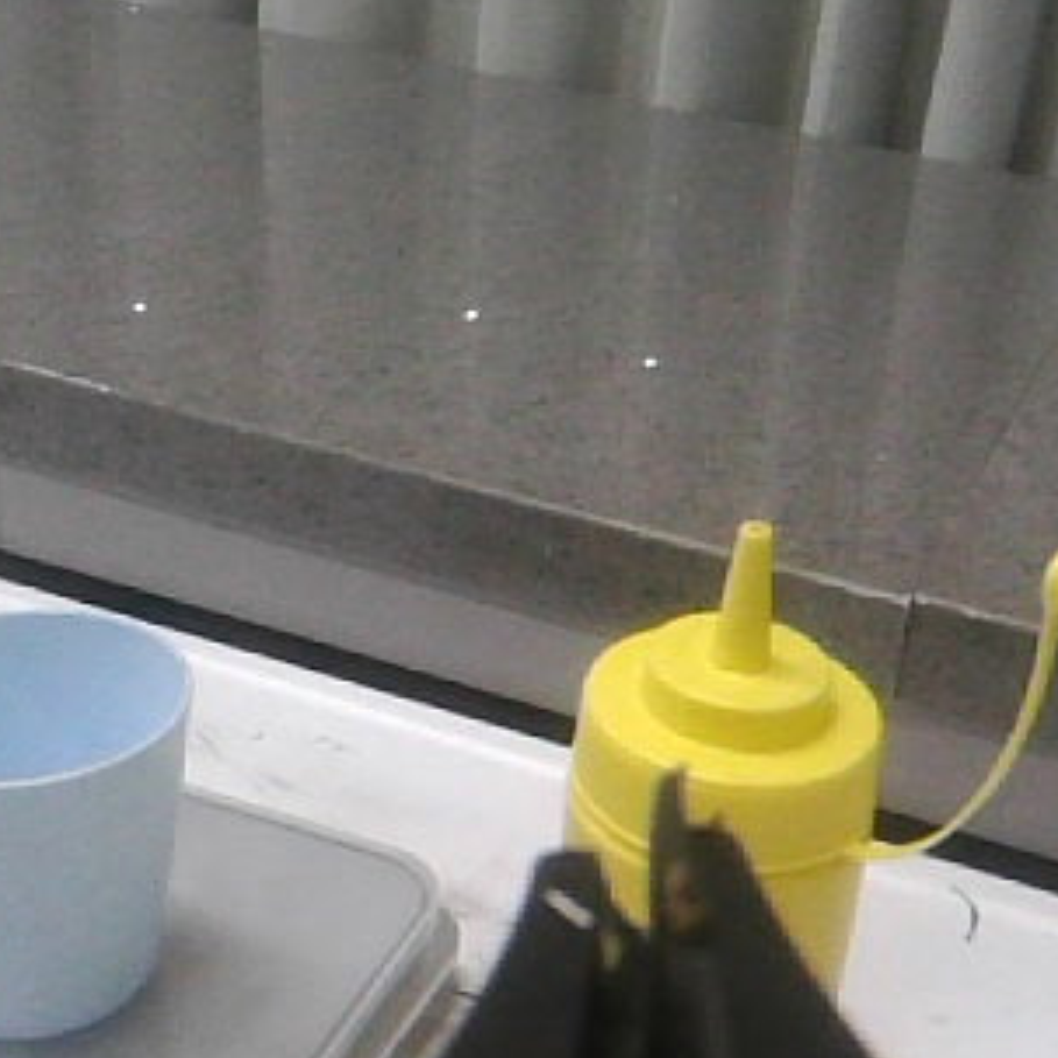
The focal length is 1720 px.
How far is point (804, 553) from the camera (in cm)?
56.8
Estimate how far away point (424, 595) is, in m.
0.63
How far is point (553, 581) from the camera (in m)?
0.59
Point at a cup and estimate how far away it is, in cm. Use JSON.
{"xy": [19, 738], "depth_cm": 42.1}
